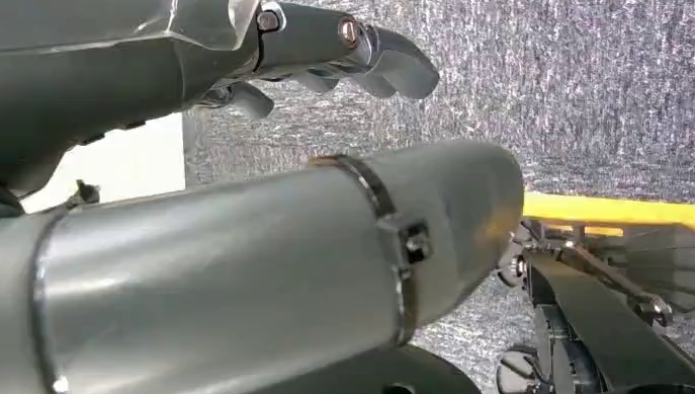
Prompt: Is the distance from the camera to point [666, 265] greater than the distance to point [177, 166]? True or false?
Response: False.

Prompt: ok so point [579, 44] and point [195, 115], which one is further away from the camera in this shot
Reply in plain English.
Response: Probably point [195, 115].

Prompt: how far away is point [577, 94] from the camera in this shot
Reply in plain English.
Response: 53.7 cm or so.

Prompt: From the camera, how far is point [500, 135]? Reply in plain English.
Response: That's 59.6 cm.

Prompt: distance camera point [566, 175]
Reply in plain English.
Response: Its depth is about 55.3 cm.

